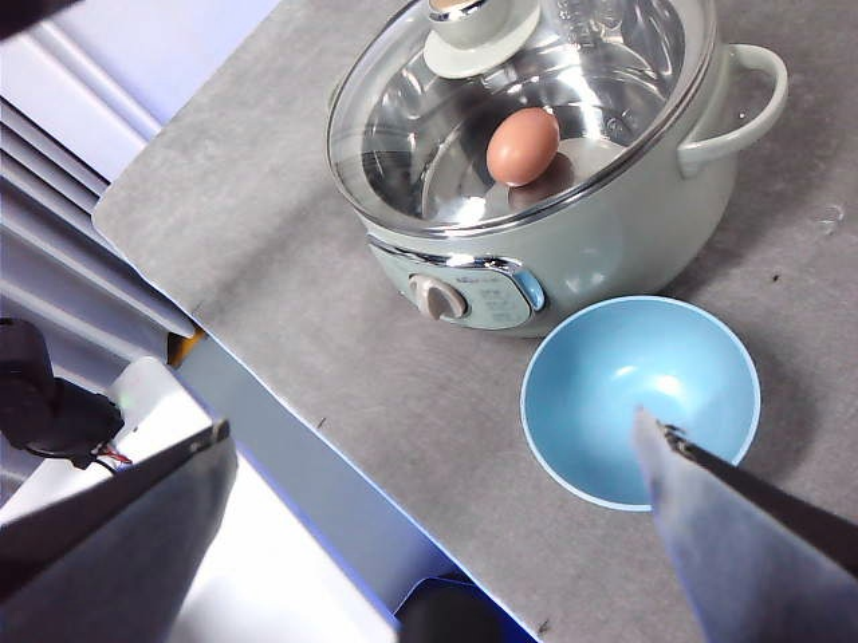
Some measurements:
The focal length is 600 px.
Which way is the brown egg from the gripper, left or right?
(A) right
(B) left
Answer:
A
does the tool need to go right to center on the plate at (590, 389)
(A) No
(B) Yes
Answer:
B
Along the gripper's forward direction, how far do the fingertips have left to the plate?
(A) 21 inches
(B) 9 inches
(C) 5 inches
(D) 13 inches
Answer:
B
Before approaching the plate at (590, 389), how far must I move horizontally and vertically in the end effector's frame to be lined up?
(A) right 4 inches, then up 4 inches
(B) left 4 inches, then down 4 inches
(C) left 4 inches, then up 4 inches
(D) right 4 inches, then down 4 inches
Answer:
D
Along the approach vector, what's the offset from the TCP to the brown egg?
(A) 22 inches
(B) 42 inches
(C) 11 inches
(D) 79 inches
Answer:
C
